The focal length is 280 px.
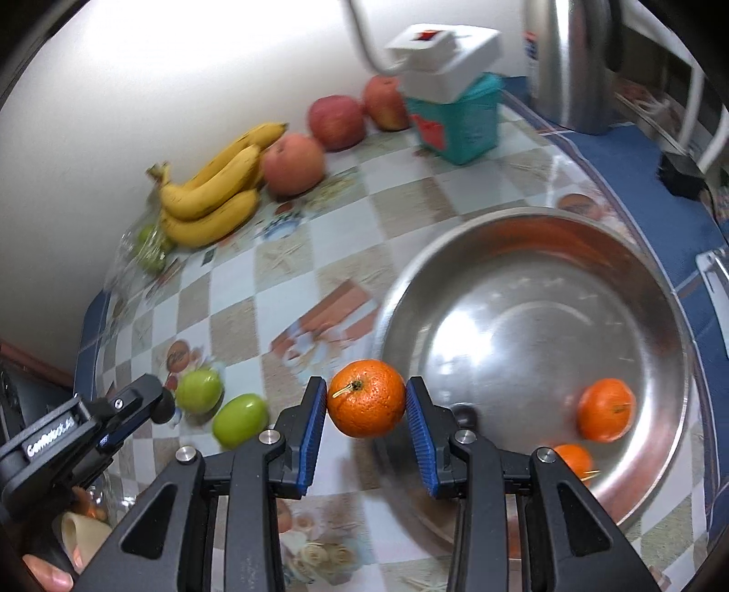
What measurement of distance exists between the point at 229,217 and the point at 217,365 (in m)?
0.173

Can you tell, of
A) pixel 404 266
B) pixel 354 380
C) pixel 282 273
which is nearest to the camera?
pixel 354 380

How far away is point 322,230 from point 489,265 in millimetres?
156

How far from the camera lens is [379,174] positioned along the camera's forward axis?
10.50 inches

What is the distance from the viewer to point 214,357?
251 mm

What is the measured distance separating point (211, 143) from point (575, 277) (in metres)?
0.480

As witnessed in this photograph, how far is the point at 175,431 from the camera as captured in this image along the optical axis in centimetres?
23.9

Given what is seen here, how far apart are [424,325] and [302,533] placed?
18.7cm

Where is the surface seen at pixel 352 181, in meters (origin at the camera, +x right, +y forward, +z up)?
(-0.011, 0.275, 0.141)

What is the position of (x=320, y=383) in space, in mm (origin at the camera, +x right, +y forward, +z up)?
(-18, 114, -29)

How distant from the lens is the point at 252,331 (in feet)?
0.801

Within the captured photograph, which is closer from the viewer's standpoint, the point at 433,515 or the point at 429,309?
the point at 433,515

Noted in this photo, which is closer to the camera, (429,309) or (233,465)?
(233,465)

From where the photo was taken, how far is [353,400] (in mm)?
114

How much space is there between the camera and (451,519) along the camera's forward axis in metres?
0.126

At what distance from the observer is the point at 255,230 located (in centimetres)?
29.6

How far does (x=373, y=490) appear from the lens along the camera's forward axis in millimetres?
164

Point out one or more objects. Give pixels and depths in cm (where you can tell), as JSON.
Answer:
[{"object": "steel kettle", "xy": [569, 59]}, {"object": "steel bowl", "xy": [538, 254], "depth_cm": 17.6}, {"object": "white plug", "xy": [437, 78], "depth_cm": 14.2}, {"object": "dark cherry", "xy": [464, 413], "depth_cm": 14.6}]
